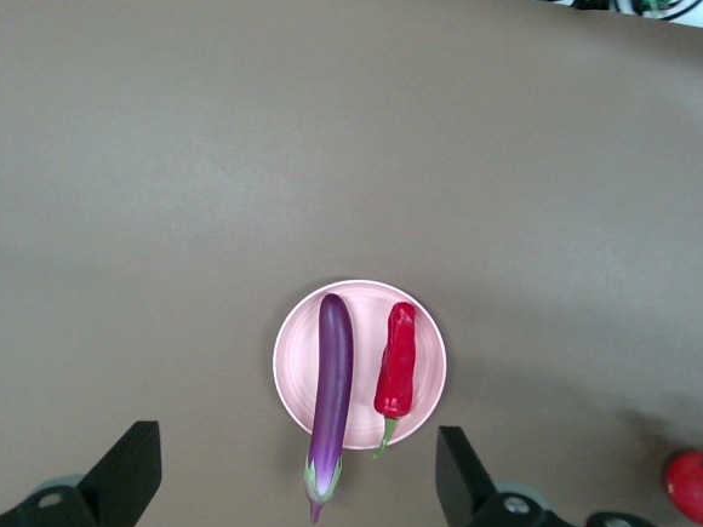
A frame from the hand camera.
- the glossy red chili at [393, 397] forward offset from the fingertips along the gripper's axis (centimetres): 34.5
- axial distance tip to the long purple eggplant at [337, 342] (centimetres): 35.0
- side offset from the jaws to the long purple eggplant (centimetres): right: 1.9
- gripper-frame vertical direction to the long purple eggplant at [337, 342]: down
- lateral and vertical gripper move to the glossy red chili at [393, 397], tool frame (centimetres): right: 8.1; down: 10.4
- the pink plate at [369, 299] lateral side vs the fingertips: right
